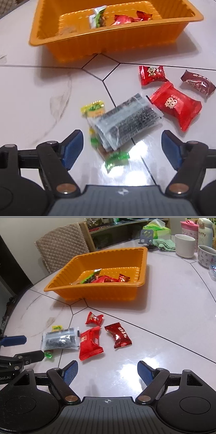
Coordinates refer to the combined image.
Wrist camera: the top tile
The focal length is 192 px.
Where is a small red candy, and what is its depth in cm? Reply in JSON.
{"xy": [152, 75], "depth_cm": 27.1}
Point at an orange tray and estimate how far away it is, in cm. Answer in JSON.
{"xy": [101, 44], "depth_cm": 30.0}
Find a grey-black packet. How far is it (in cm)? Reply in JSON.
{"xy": [127, 122], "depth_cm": 21.2}
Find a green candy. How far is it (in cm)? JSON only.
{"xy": [116, 158], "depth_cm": 21.0}
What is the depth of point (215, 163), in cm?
8.3
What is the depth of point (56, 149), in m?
0.10
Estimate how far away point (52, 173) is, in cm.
6.9
